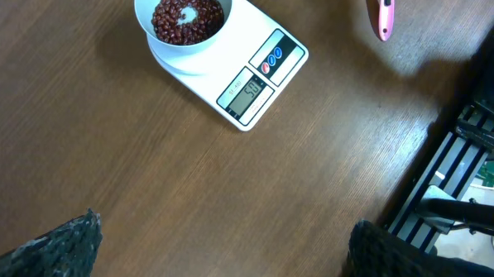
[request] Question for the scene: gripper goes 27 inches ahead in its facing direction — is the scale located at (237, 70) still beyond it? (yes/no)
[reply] no
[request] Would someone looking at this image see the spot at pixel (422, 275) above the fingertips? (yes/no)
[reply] No.
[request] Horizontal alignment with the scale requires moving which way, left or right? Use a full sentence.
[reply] The lateral correction needed for the scale is to the right.
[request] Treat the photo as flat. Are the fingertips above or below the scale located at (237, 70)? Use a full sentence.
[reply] In the photo, the fingertips are below the scale located at (237, 70).
